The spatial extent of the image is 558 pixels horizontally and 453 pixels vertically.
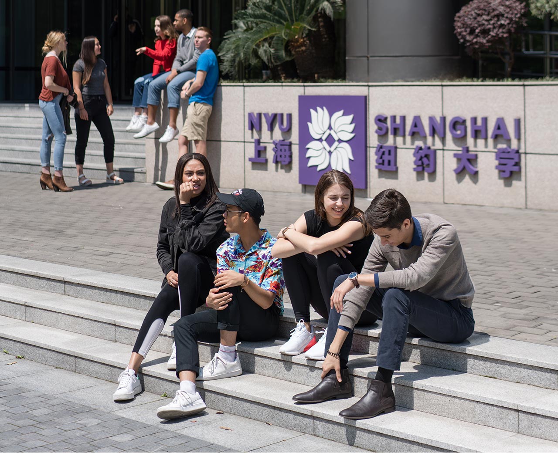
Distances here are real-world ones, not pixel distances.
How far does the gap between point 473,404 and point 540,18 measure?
9.78m

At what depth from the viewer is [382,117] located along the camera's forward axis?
11031 mm

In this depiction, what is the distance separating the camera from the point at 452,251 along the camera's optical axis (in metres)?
4.62

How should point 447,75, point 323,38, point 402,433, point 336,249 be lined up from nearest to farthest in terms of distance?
point 402,433 → point 336,249 → point 447,75 → point 323,38

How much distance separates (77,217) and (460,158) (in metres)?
4.66

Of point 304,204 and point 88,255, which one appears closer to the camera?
point 88,255

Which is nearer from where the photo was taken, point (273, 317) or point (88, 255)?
point (273, 317)

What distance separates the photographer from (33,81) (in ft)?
73.9

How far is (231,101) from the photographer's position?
12.5m

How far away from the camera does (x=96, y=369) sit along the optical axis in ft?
19.2

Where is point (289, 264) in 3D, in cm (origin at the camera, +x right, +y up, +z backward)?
(6, -23, -522)

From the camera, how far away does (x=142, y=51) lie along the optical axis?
13.9m

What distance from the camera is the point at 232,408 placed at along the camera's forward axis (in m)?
5.04

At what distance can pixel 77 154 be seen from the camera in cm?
1277

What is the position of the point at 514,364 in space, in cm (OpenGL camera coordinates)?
(123, -72, -450)

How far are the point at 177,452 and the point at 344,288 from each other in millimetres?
1245

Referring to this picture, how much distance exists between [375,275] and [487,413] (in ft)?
2.97

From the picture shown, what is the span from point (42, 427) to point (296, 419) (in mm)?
1423

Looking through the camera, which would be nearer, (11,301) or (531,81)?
(11,301)

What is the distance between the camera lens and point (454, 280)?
15.5 ft

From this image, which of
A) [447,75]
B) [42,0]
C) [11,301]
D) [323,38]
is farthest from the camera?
[42,0]

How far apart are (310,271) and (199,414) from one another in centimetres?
109

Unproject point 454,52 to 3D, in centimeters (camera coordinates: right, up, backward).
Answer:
(262, 261, -1282)
